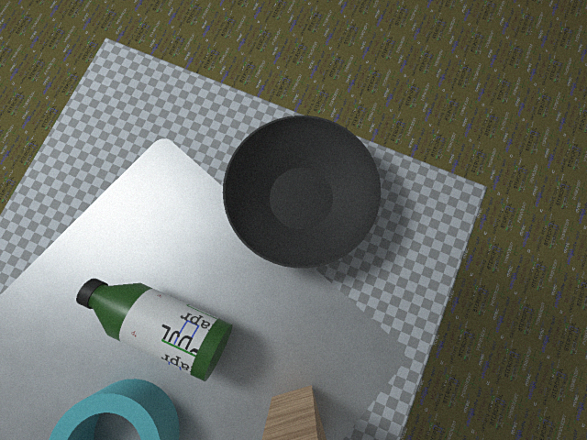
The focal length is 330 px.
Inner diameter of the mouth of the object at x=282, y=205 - 6.5 inches
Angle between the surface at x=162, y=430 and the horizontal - 89°
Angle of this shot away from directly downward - 10°
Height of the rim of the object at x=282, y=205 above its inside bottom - 1.6 inches
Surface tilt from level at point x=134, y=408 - 1°
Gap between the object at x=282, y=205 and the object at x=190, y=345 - 3.0 inches
